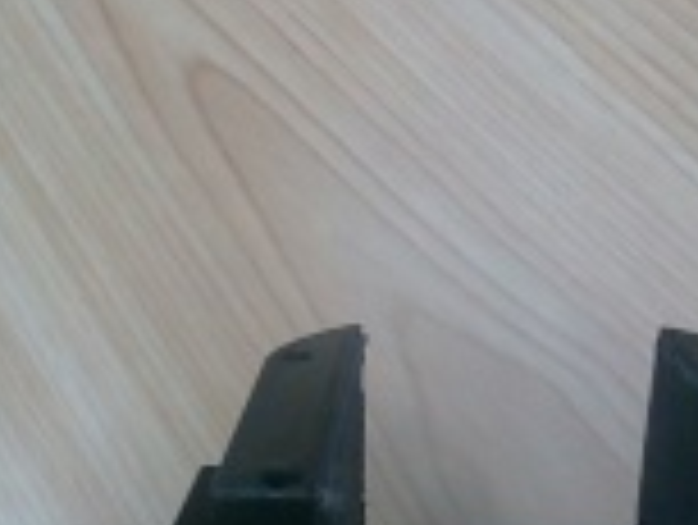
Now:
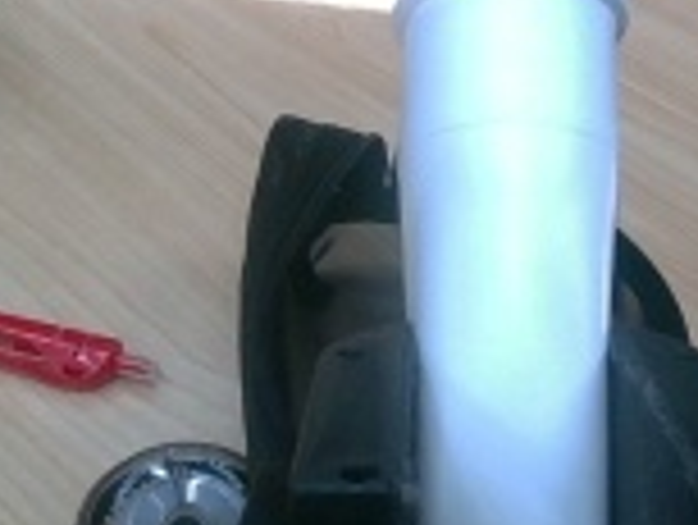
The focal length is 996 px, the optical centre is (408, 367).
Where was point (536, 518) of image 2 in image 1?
out of view
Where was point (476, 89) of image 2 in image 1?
out of view
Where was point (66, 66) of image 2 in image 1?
out of view
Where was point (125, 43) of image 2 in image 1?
out of view
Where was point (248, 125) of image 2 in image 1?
out of view
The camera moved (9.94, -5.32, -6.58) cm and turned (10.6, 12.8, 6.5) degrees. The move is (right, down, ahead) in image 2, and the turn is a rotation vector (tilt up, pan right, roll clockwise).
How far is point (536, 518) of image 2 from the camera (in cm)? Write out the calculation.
Match in image 1: out of view, so can't triangulate
Depth ≈ 9.7 cm
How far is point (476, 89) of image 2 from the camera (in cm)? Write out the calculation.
Match in image 1: out of view, so can't triangulate
Depth ≈ 11.0 cm
